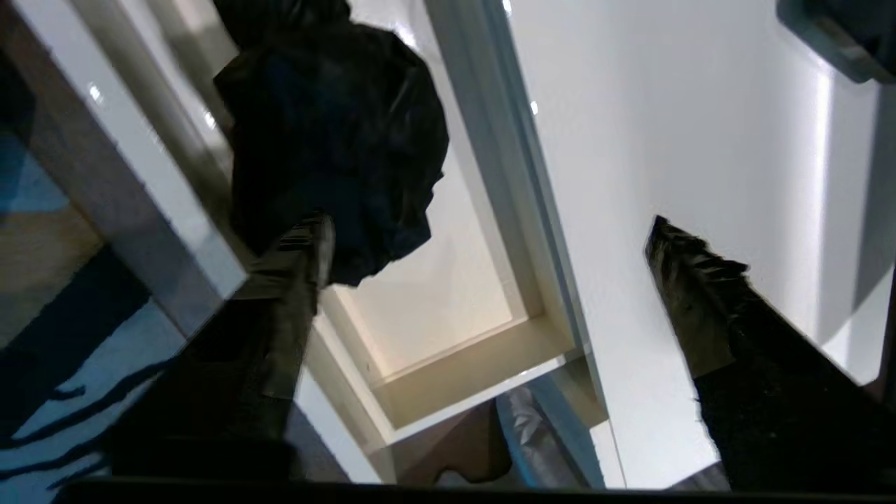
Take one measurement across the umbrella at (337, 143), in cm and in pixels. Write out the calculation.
True span ≈ 14.5 cm
Edge pixels: (230, 143), (448, 143)
Span in pixels = 448 - 230 = 218 px
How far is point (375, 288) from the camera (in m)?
0.411
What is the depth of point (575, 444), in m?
0.446
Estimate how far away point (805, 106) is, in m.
0.298
